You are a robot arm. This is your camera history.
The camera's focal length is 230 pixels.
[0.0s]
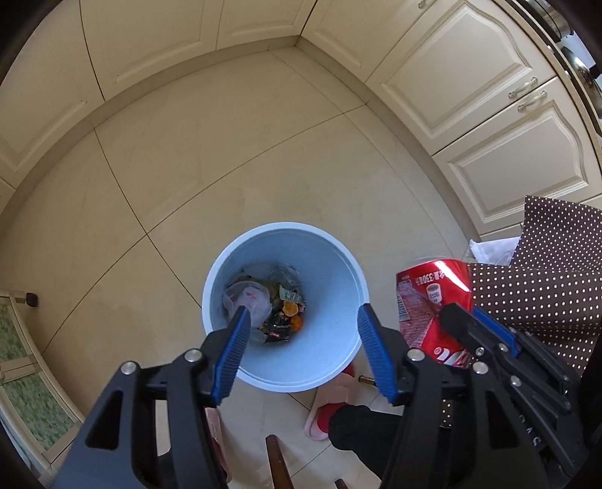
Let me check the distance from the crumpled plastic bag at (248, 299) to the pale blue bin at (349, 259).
about 23.8 cm
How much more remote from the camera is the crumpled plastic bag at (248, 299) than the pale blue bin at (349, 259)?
about 12.1 cm
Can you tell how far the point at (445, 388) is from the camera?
about 6.2 cm
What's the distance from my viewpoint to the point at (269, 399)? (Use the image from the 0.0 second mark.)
about 50.2 cm
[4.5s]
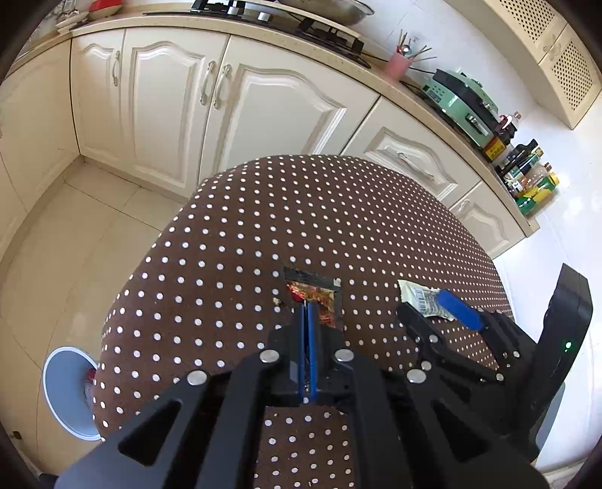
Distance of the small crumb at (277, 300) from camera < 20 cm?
yep
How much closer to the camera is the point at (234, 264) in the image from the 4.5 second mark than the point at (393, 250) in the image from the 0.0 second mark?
57.0 cm
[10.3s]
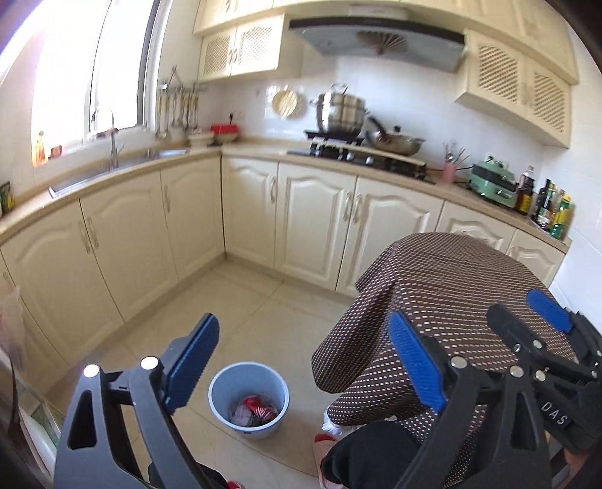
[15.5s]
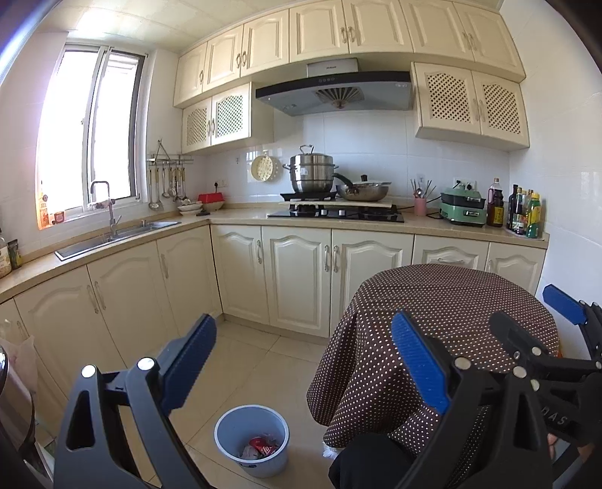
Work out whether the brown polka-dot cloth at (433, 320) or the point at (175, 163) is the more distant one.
the point at (175, 163)
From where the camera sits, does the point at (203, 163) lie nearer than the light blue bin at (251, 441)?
nope
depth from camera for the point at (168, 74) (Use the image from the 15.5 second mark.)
about 130.8 cm
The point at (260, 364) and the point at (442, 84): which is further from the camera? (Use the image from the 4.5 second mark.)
the point at (442, 84)
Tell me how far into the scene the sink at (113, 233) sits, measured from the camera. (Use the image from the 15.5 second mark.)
about 111.9 cm
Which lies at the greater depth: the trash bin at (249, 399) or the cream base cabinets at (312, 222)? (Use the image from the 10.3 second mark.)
the cream base cabinets
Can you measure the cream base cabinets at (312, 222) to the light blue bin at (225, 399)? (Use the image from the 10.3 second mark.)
about 91.0 cm
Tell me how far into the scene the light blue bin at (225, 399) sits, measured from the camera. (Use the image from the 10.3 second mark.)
about 66.7 cm
